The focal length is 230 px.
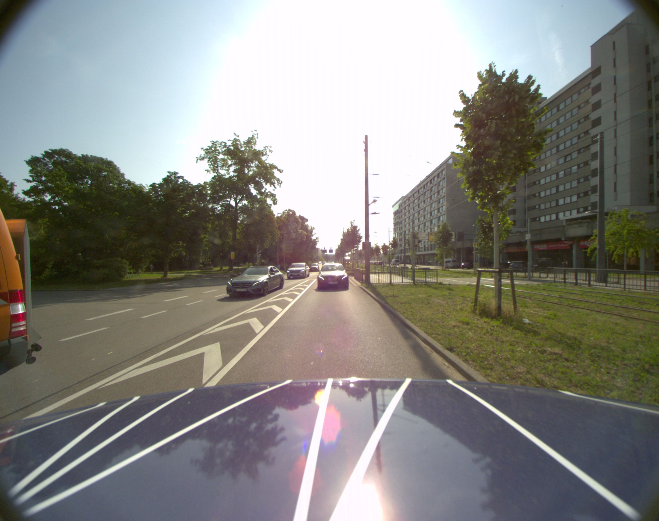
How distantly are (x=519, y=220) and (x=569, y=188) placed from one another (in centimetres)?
1175

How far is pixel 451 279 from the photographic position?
1857 cm

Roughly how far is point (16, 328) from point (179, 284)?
19474 mm

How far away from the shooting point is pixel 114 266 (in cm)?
2220

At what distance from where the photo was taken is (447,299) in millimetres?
9289

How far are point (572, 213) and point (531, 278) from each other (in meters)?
41.1

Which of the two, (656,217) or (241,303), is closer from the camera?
(241,303)

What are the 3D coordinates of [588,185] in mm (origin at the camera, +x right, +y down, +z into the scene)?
(46702, -13964, 41938)

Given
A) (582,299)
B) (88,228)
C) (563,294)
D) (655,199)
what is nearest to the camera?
(582,299)

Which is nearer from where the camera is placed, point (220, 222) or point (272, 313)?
point (272, 313)

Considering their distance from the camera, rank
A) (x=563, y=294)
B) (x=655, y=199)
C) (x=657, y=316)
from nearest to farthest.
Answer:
(x=657, y=316)
(x=563, y=294)
(x=655, y=199)

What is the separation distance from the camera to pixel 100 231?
1983 centimetres

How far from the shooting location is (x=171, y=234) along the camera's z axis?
24473 millimetres

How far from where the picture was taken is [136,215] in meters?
21.5

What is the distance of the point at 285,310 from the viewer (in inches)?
321

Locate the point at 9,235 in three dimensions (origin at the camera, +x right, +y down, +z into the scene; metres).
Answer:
(-4.18, -0.35, 3.01)

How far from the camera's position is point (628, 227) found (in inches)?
915

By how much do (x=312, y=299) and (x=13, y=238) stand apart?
8.49 metres

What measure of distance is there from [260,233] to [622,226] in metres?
37.9

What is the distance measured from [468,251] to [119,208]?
77795mm

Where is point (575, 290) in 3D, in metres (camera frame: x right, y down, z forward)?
(12.64, 1.42, 11.93)

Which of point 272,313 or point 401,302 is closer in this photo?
point 272,313

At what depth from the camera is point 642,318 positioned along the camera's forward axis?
6531mm
